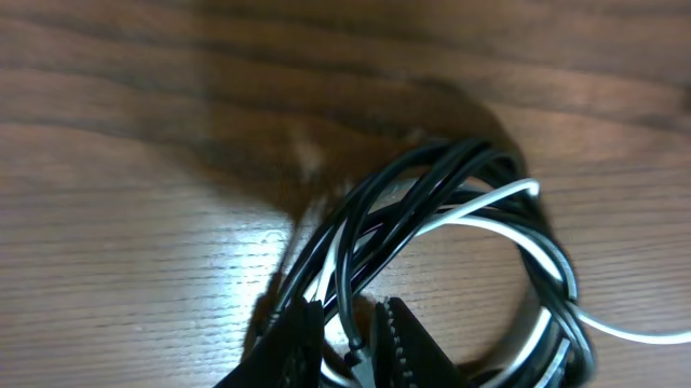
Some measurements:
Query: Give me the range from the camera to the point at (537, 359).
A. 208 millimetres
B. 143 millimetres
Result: B
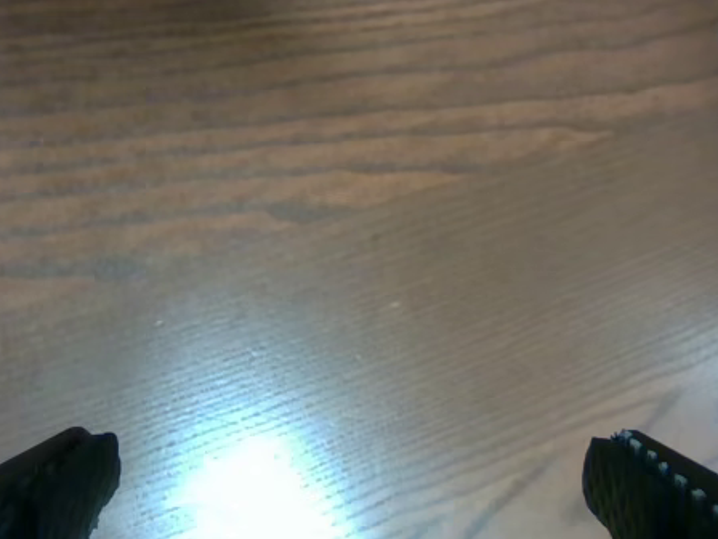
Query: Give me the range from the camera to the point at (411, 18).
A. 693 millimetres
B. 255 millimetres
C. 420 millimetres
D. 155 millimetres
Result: B
